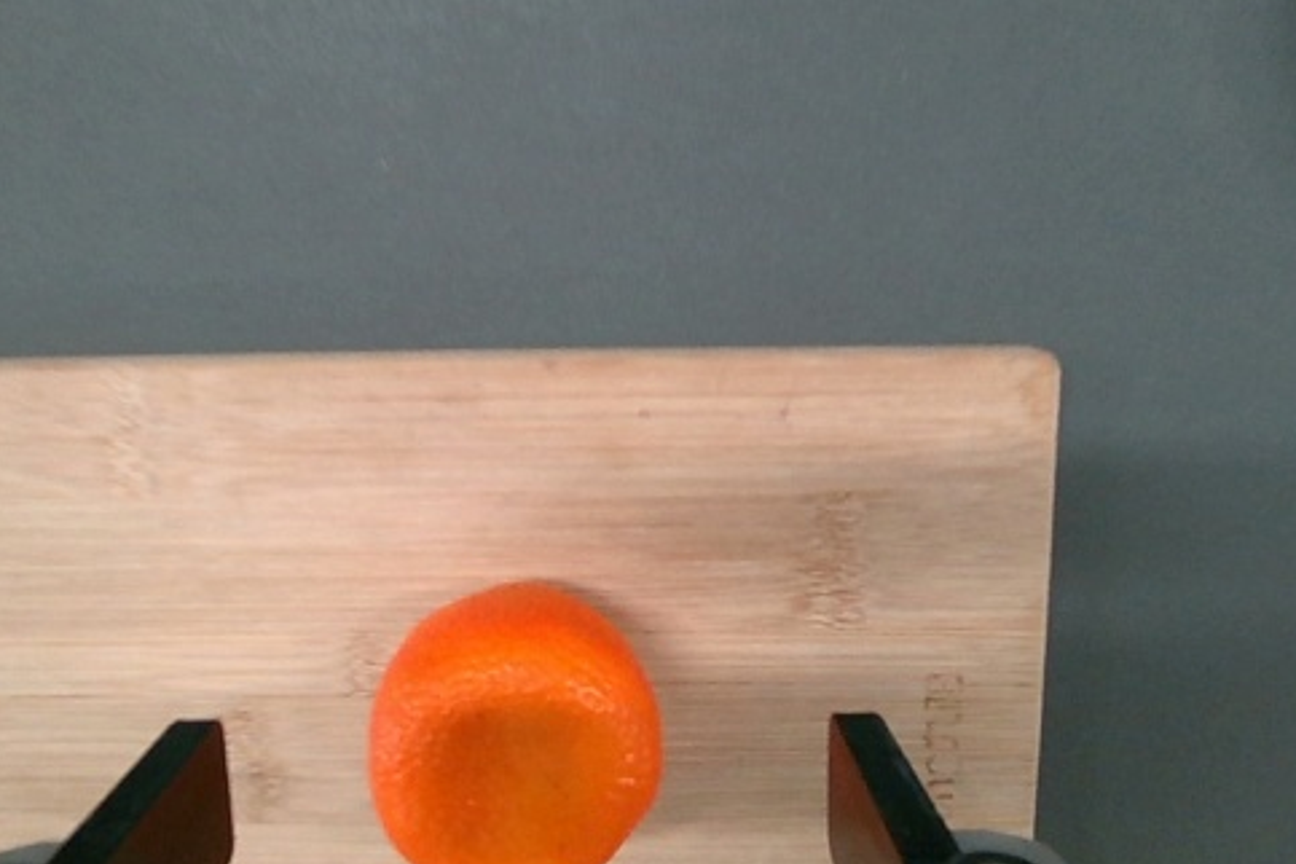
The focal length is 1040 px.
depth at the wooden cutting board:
11 in
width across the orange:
3 in
